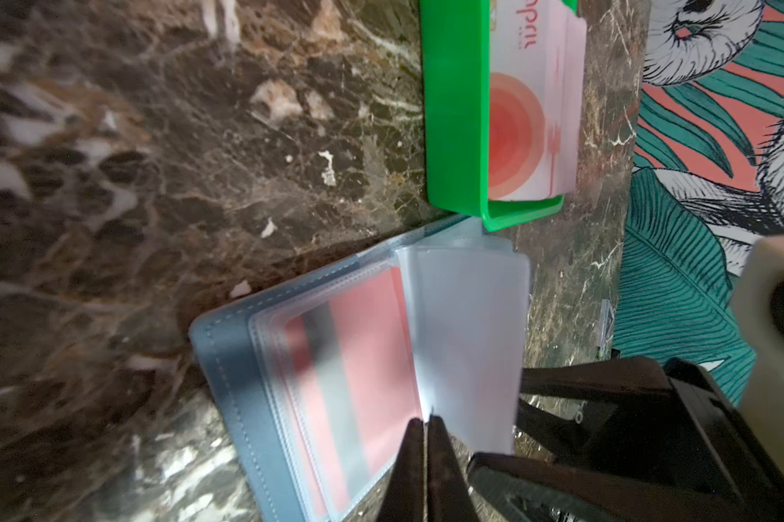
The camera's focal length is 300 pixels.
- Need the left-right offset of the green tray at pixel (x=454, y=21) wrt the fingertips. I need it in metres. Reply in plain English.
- Measured sideways from the fingers, the position of the green tray at pixel (x=454, y=21) is 0.012 m to the right.
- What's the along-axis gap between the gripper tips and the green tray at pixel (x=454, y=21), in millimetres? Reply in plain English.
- Moving straight along its axis, the tool tip reaches the level of the green tray at pixel (x=454, y=21) after 85 mm.
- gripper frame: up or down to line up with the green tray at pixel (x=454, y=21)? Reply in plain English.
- In the gripper's own frame, pointing straight at the green tray at pixel (x=454, y=21) requires the gripper to move up.
